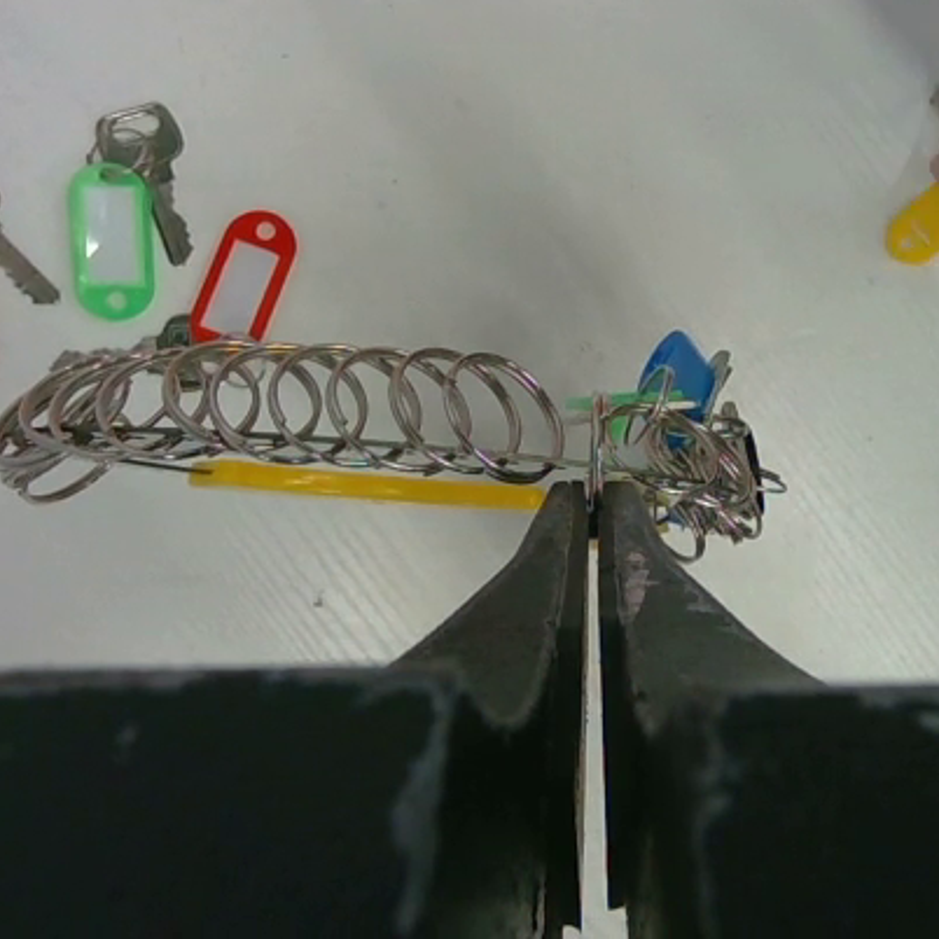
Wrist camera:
**Which way does the yellow tag at (937, 213) slide in the picture if it's pulled toward the green tag at (108, 192), right or left?**
Left.

**In the camera image, is it false that the yellow tag at (937, 213) isn't on the green tag at (108, 192)'s left?**
No.

